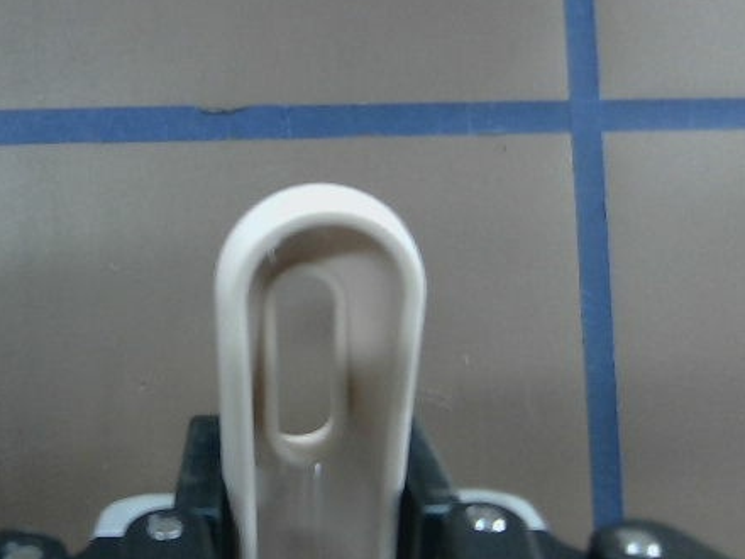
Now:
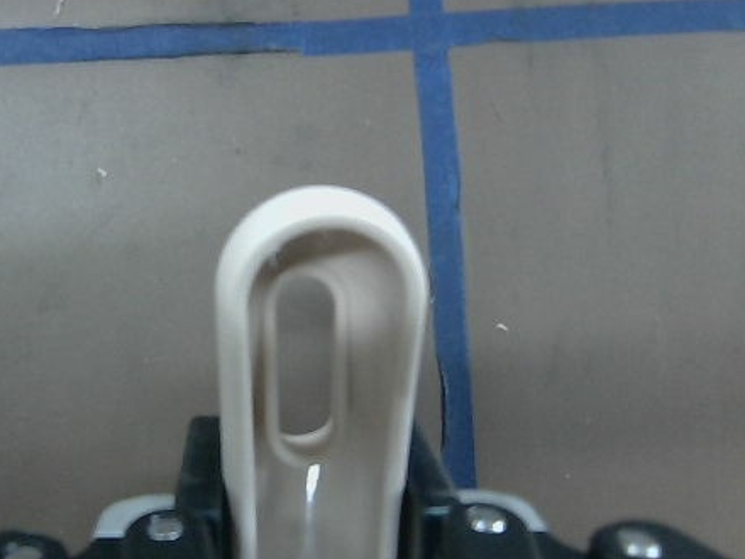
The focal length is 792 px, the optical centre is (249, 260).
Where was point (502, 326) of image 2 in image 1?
out of view
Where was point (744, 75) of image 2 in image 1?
[107, 187]
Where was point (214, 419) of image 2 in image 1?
on the gripper
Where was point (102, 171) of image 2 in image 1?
out of view
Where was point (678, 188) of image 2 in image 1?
[31, 305]
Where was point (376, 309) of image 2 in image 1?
moved
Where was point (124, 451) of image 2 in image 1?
out of view
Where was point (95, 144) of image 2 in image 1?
out of view
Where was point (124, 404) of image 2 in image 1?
out of view
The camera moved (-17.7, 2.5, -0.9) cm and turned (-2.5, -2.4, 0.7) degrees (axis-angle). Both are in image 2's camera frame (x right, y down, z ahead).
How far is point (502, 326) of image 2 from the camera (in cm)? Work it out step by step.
Same point in image 1: out of view, so can't triangulate
Estimated depth ~ 22.9 cm
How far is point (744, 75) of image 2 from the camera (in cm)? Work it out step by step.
Same point in image 1: (107, 187)
Lens distortion: small
Corrected for the turn = (107, 187) rotated by (2.5, 2.4, -0.7) degrees = (139, 154)
Disparity in x = 139 - 744 = -605 px
Pixels from centre = 139 - 249 = -110 px
Depth = (focal length * move right - pixels from centre * move ahead) / disparity = (792 * (-17.7) - (-110) * (-0.9)) / (-605) = (-14018.4 - 99) / (-605) = -14117.4 / (-605) = 23.3 cm
